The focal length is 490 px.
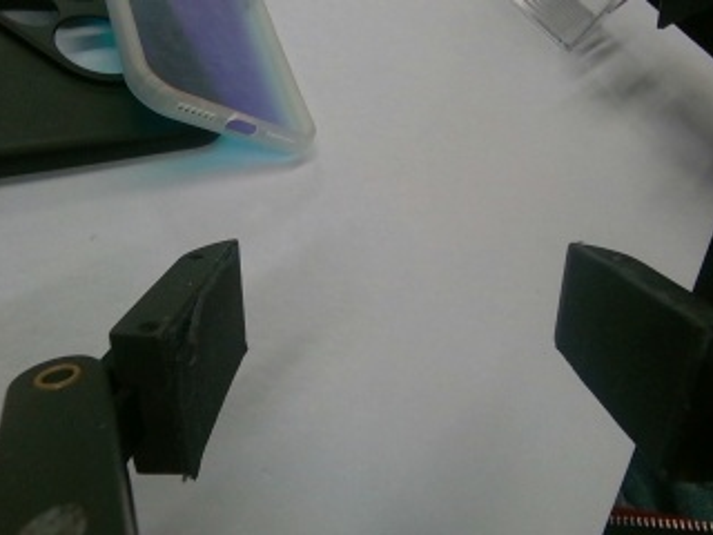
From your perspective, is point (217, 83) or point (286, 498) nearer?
point (286, 498)

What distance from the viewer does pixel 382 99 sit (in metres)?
0.240

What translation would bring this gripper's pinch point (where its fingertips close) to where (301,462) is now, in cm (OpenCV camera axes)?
(-2.5, 5.5, 2.9)

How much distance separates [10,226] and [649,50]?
19.40 inches

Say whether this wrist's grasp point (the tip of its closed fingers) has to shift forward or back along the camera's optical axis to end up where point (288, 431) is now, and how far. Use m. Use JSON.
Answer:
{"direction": "forward", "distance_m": 0.032}

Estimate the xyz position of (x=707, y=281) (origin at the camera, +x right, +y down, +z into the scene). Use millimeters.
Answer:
(217, 9, 298)

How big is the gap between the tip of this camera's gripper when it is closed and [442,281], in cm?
9.0

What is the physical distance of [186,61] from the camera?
16.3 cm

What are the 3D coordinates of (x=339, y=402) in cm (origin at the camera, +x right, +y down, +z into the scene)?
(-0.5, 4.3, 15.5)

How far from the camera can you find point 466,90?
0.276m

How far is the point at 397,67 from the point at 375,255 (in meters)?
0.124

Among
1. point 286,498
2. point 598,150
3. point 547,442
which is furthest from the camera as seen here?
point 598,150

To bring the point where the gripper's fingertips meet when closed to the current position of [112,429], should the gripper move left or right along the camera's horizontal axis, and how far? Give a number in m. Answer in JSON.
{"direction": "left", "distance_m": 0.038}

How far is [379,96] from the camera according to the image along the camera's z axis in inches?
9.45

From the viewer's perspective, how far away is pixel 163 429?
0.229 feet

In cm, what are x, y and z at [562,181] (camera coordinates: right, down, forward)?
(11.5, -4.8, 27.1)

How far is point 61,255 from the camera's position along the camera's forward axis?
14.1 cm

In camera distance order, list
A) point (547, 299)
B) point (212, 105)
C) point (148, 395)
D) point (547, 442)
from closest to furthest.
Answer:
1. point (148, 395)
2. point (212, 105)
3. point (547, 442)
4. point (547, 299)

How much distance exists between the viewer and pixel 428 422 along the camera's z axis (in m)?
0.164

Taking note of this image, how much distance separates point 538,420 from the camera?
0.184m

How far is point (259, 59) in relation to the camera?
197 millimetres

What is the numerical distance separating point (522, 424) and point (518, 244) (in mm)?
86

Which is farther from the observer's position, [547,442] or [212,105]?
[547,442]

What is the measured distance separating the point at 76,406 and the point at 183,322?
18mm

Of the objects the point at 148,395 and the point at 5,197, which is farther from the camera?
the point at 5,197

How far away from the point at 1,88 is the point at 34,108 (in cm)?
1.1
